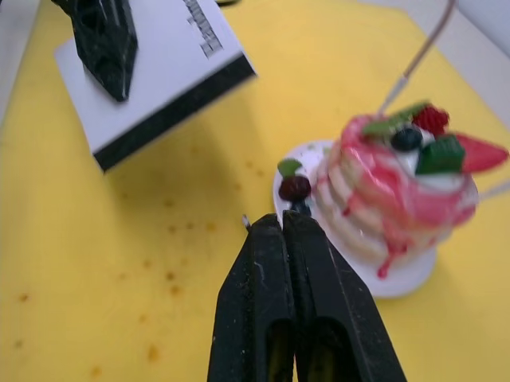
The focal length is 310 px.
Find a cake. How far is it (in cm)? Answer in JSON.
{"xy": [394, 187], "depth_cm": 16.3}
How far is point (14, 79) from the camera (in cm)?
22.4
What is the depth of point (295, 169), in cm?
22.3
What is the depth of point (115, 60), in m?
0.136
